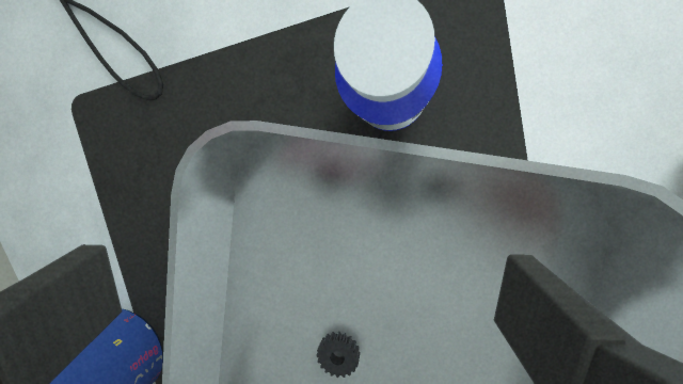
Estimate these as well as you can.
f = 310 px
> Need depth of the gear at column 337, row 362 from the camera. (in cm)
~21.6cm
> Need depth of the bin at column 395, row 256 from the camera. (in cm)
~20.3cm
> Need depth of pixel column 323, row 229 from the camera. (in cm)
~20.9cm
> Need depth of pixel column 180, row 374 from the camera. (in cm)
~19.1cm
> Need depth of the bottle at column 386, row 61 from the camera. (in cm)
~9.2cm
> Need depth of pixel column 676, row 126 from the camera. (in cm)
~16.7cm
